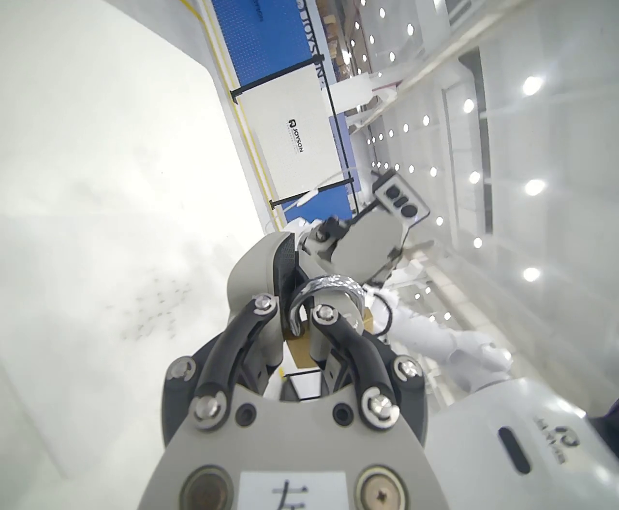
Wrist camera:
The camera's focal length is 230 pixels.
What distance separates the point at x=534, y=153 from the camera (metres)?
3.844

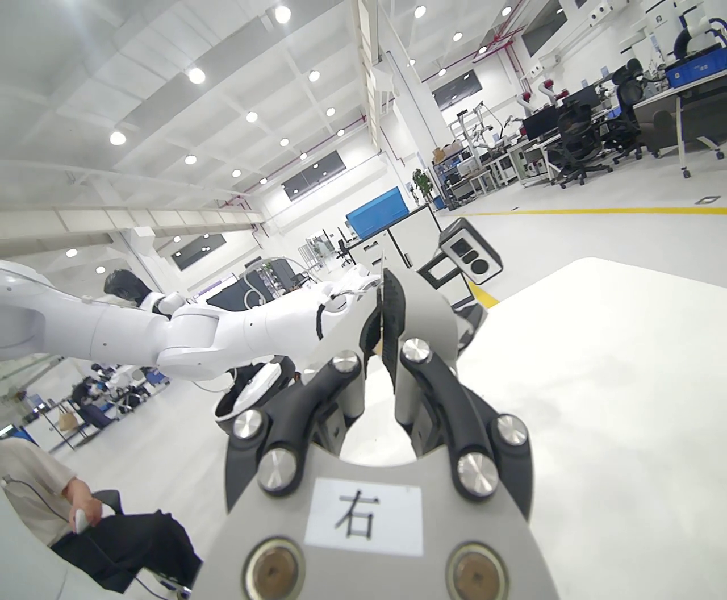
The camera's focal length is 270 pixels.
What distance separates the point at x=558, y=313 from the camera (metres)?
0.444

